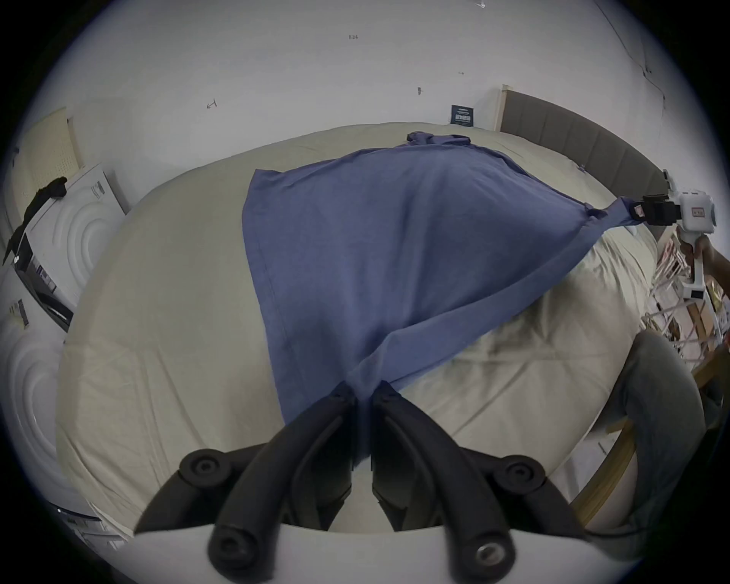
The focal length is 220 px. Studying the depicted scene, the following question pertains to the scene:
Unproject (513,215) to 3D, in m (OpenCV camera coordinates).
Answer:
(0.229, -0.120, 0.269)

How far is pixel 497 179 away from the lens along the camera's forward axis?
13.77 inches

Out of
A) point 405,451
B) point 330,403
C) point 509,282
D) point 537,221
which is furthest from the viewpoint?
point 537,221

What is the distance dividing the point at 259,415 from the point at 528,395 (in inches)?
8.67

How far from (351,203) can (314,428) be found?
288 mm

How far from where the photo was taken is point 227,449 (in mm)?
118

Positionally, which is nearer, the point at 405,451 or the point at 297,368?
the point at 405,451

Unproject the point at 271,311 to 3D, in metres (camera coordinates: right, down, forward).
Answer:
(-0.090, 0.018, 0.193)

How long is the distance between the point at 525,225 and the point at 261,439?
1.315 ft

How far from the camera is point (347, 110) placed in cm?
75.5

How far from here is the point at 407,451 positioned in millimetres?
58

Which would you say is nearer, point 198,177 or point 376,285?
point 376,285

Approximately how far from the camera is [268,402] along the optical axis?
145 mm

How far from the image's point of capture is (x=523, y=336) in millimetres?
167

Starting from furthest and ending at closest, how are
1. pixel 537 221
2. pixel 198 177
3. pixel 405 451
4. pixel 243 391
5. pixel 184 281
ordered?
pixel 198 177
pixel 537 221
pixel 184 281
pixel 243 391
pixel 405 451

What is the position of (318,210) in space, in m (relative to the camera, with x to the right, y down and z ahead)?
(-0.067, -0.115, 0.285)

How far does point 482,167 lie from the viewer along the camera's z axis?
38.9 cm

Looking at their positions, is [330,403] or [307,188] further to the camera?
[307,188]

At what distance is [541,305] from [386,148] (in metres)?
0.469

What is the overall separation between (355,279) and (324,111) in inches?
38.14

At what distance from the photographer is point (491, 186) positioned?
327mm

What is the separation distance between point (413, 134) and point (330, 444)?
26.41 inches

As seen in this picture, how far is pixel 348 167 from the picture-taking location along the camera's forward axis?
14.54 inches
